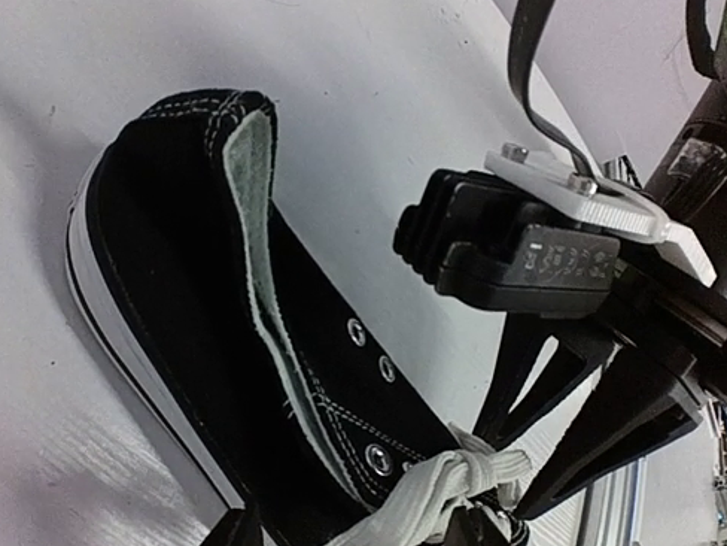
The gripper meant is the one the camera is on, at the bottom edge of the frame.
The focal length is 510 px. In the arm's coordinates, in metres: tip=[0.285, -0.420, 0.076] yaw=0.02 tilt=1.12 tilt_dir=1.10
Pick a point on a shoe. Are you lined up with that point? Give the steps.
Shoe: at (200, 290)
Where the gripper would land if lowered straight down: (206, 514)
Offset right in the picture ≈ -0.027 m
Offset up in the picture ≈ 0.054 m
Picture right, in the arm's axes = (cos(yaw), sin(yaw)) = (cos(0.02), sin(0.02)) = (1.000, 0.020)
Picture up, in the arm's axes = (-sin(yaw), cos(yaw)) = (-0.020, 1.000)
Move = offset right × picture right + offset up × picture up = -0.027 × (1.000, 0.020) + 0.054 × (-0.020, 1.000) = (-0.028, 0.053) m
Goal = tip + move = (0.285, -0.420) + (-0.028, 0.053) = (0.257, -0.367) m
Distance to move = √((-0.028)² + 0.053²) = 0.060 m
Lined up (within 0.02 m)? 0.060 ≥ 0.02, so no
